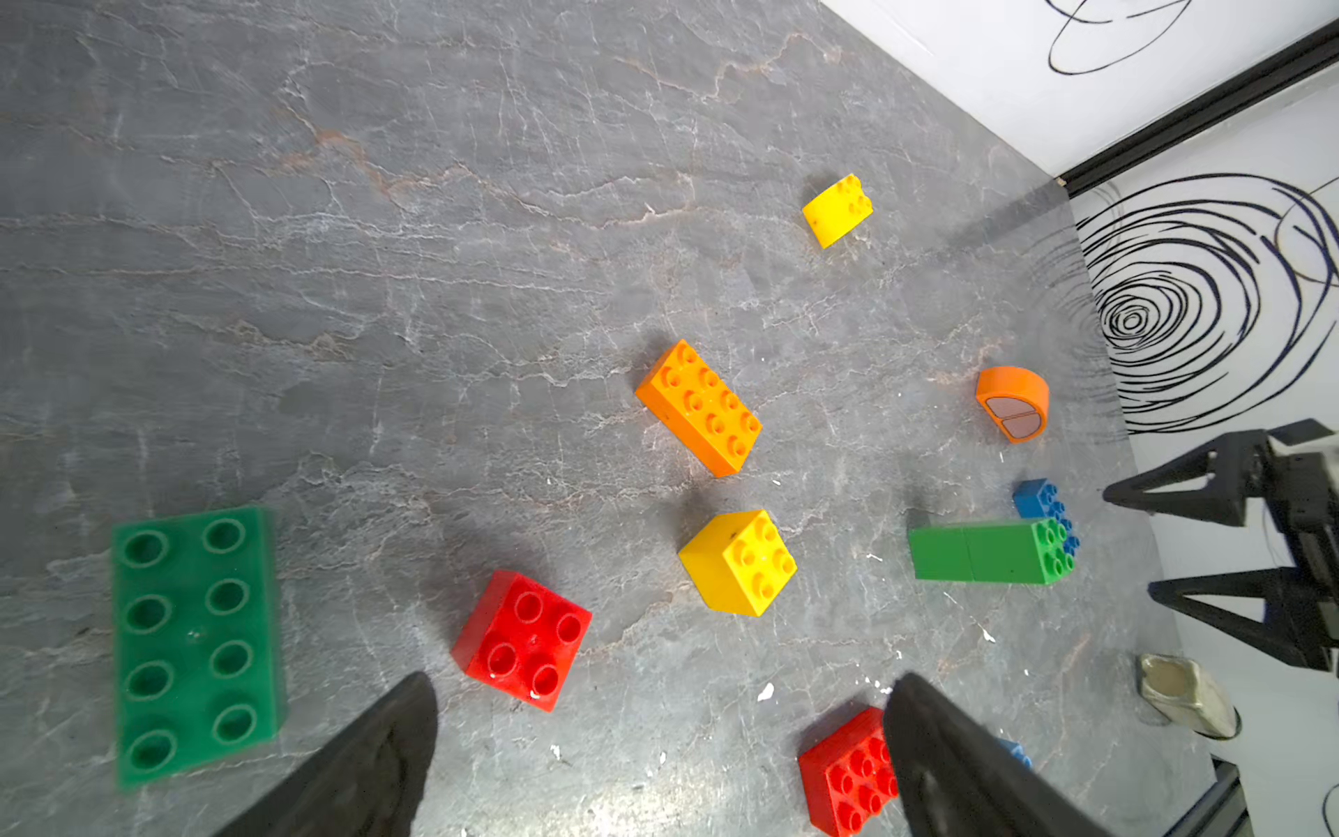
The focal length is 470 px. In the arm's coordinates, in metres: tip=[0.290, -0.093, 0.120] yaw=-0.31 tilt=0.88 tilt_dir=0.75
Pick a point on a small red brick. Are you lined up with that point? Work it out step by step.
Small red brick: pixel (522, 637)
Spot straight below the gripper: (554, 641)
Gap right in the picture ≈ -0.010 m
Gap up in the picture ≈ 0.001 m
Picture right, in the arm's axes = (cos(yaw), sin(yaw)) = (cos(-0.31), sin(-0.31)) = (0.952, -0.305)
Picture up, in the arm's axes = (-sin(yaw), cos(yaw)) = (0.305, 0.952)
Move = gap right × picture right + gap up × picture up = -0.010 × (0.952, -0.305) + 0.001 × (0.305, 0.952) = (-0.009, 0.004) m
New position = tip + move = (0.290, -0.093) + (-0.009, 0.004) = (0.281, -0.089) m
Length of the move = √((-0.009)² + 0.004²) = 0.010 m
Lined up (within 0.02 m)? 0.010 < 0.02, so yes
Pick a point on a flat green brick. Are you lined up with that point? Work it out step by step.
Flat green brick: pixel (196, 646)
Spot straight below the gripper: (554, 641)
Gap right in the picture ≈ -0.094 m
Gap up in the picture ≈ 0.004 m
Picture right, in the arm's axes = (cos(yaw), sin(yaw)) = (cos(-0.31), sin(-0.31)) = (0.952, -0.305)
Picture up, in the arm's axes = (-sin(yaw), cos(yaw)) = (0.305, 0.952)
Move = gap right × picture right + gap up × picture up = -0.094 × (0.952, -0.305) + 0.004 × (0.305, 0.952) = (-0.088, 0.032) m
New position = tip + move = (0.290, -0.093) + (-0.088, 0.032) = (0.202, -0.061) m
Length of the move = √((-0.088)² + 0.032²) = 0.094 m
Lined up (within 0.02 m)? 0.094 ≥ 0.02, so no
